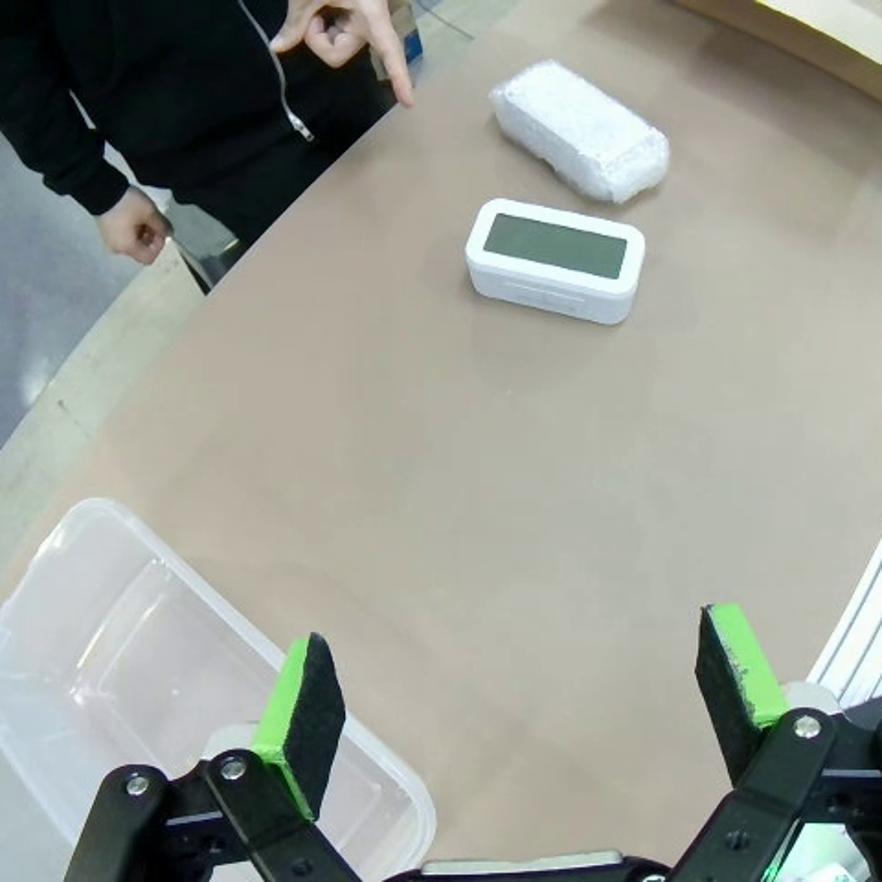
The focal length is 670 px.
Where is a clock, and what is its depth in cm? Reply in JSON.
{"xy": [555, 261], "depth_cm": 49.5}
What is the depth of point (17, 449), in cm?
156.4
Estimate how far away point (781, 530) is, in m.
0.462
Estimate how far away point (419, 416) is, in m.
0.515
